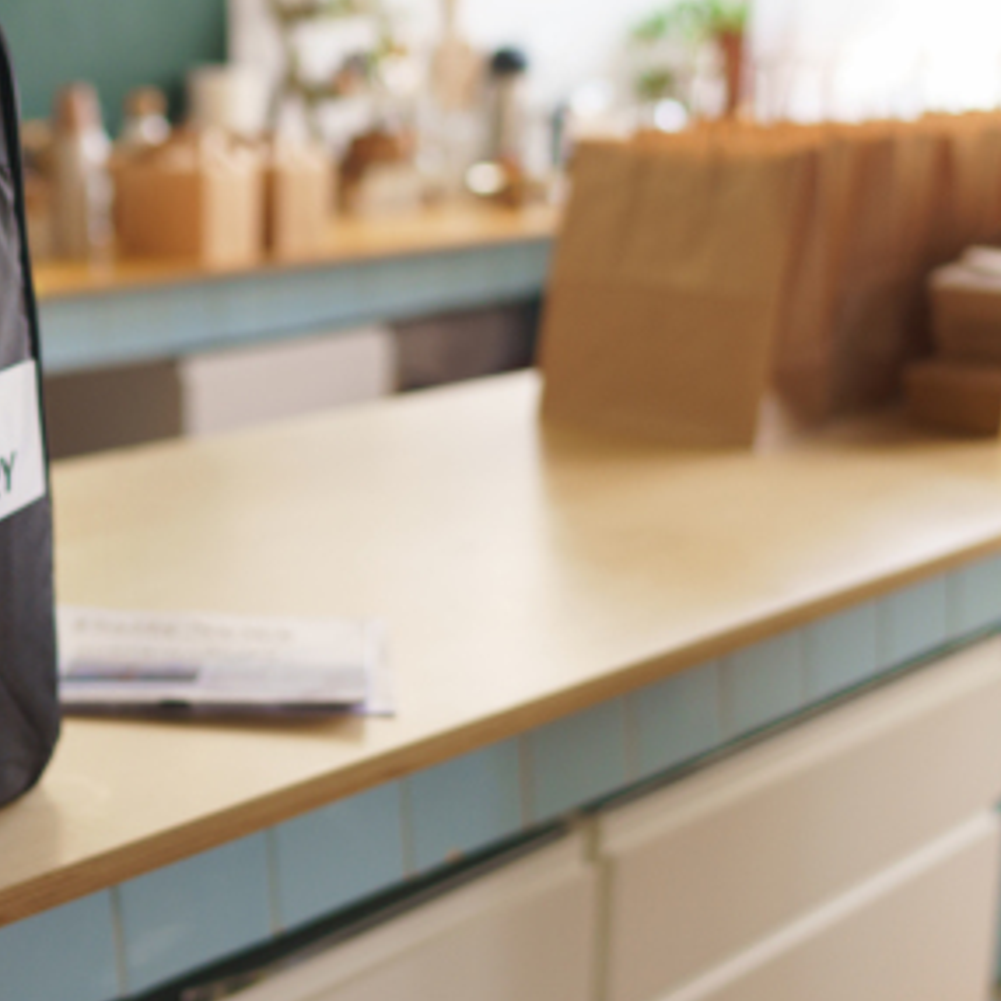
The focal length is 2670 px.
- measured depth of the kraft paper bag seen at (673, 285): 2.66 metres
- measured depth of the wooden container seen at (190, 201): 4.10 metres
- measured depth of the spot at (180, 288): 4.01 metres
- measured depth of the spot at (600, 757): 2.12 metres
